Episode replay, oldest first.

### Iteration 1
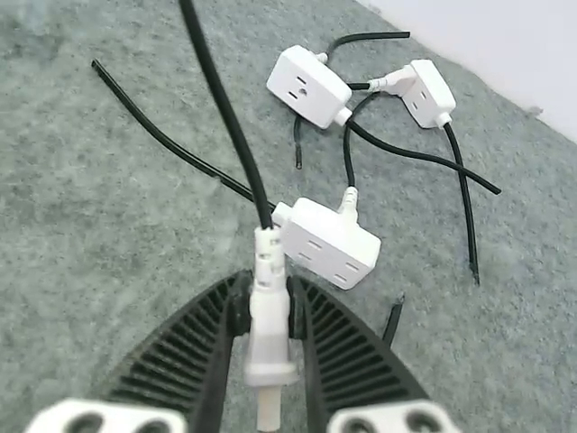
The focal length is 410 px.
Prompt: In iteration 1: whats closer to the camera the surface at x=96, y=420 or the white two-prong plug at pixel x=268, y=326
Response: the surface at x=96, y=420


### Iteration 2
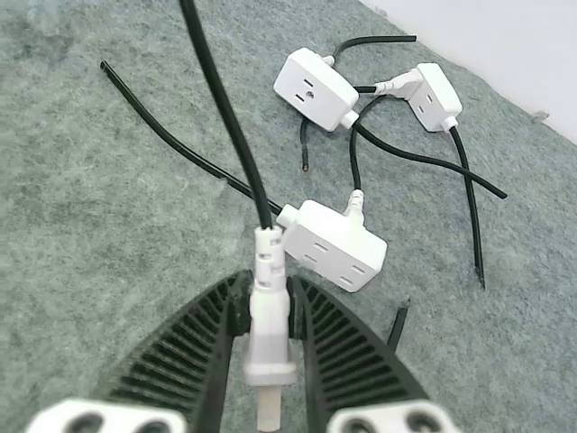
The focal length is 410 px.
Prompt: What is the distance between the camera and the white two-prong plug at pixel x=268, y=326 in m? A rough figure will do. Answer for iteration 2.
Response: 0.12 metres

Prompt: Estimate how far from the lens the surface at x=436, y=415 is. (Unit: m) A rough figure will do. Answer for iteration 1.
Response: 0.07 metres

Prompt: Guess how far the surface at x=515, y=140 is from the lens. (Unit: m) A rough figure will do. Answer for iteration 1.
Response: 0.38 metres

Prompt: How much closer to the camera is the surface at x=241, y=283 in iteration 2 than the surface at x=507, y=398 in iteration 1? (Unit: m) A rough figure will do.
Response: 0.11 metres

